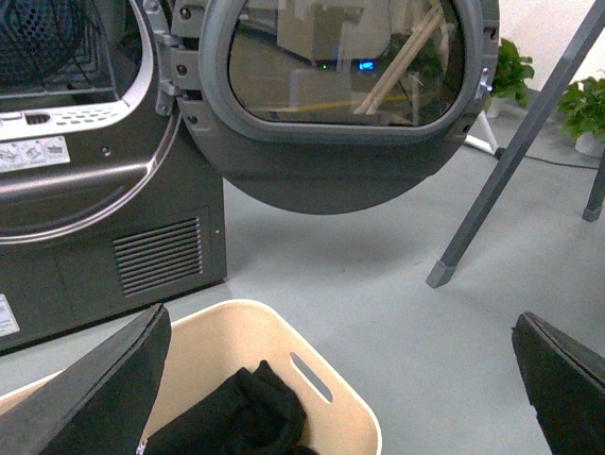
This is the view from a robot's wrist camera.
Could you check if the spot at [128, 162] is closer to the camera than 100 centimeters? Yes.
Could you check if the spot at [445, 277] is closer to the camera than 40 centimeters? No.
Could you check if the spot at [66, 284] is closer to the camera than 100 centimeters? Yes.
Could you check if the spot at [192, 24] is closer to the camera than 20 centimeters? No.
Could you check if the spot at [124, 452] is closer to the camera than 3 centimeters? No.
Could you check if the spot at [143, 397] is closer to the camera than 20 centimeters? Yes.
